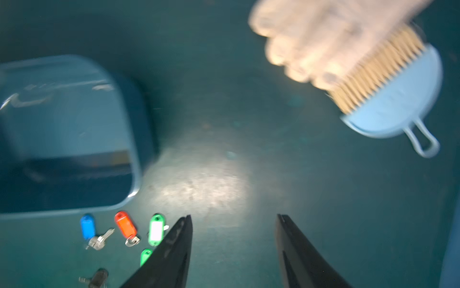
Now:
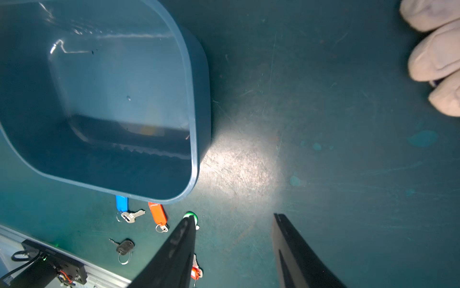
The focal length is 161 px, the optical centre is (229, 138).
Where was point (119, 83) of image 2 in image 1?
[69, 122]
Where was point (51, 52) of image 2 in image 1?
[1, 109]
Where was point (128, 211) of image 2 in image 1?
[96, 235]
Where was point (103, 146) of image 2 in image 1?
[61, 180]
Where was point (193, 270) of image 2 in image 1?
hidden
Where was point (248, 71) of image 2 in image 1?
[167, 92]
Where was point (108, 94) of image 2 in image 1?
[61, 133]
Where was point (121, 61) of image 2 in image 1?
[69, 104]
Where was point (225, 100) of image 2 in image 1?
[157, 116]
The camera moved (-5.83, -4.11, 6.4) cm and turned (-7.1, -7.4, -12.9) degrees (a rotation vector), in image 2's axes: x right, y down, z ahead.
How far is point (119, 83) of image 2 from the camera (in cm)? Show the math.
In image 1: (69, 122)
Lens distortion: small
Without the rotation = (69, 122) rotated by (7.1, 7.4, 12.9) degrees = (110, 74)
Shift in x = 110 − 119 = -9 px, too small to triangulate
Estimated depth ≈ 20.5 cm
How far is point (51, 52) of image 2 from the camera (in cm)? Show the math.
In image 1: (1, 109)
Lens distortion: small, but non-square pixels can throw off triangulation
Estimated depth ≈ 20.9 cm
